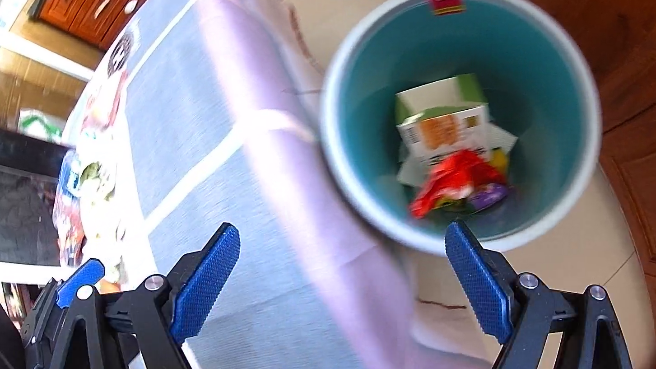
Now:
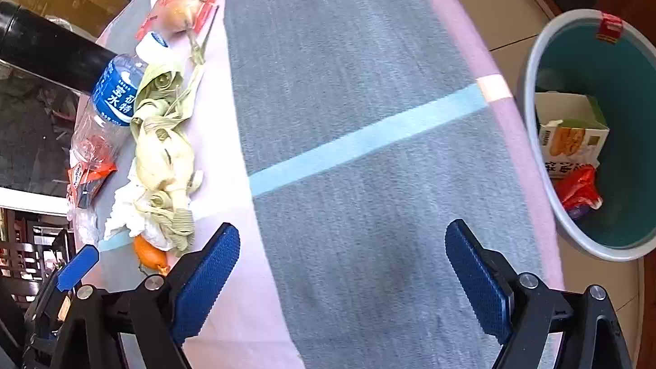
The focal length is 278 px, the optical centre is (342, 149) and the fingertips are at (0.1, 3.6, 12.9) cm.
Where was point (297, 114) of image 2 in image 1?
[157, 176]
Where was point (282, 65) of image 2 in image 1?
[149, 143]
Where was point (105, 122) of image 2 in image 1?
[70, 200]
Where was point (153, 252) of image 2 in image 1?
[111, 286]
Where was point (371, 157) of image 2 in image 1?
[187, 198]
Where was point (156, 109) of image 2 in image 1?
[91, 188]
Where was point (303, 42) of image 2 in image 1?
[157, 124]
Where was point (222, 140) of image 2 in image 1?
[130, 200]
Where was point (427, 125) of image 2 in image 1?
[211, 168]
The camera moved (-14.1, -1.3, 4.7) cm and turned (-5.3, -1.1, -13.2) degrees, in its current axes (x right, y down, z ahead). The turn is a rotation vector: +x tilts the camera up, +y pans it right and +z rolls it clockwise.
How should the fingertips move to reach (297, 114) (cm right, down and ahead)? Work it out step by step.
Same point in image 1: (157, 176)
Lens distortion: too large to triangulate
Estimated depth: about 17.6 cm
Right of the camera = (x - centre x) * depth / focal length = (297 - 342) * 17.6 / 278 = -2.8 cm
Down from the camera = (y - centre y) * depth / focal length = (114 - 149) * 17.6 / 278 = -2.2 cm
From the fingertips = (right, down, depth) - fingertips = (-2.8, -2.2, 17.6) - (0.1, 3.6, 12.9) = (-2.9, -5.8, 4.7) cm
Between the fingers? no
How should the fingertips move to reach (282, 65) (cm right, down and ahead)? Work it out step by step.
Same point in image 1: (149, 143)
Lens distortion: too large to triangulate
Estimated depth: about 18.8 cm
Right of the camera: about -4.3 cm
Down from the camera: about -6.0 cm
From the fingertips = (right, down, depth) - fingertips = (-4.3, -6.0, 18.8) - (0.1, 3.6, 12.9) = (-4.4, -9.6, 5.9) cm
Between the fingers? no
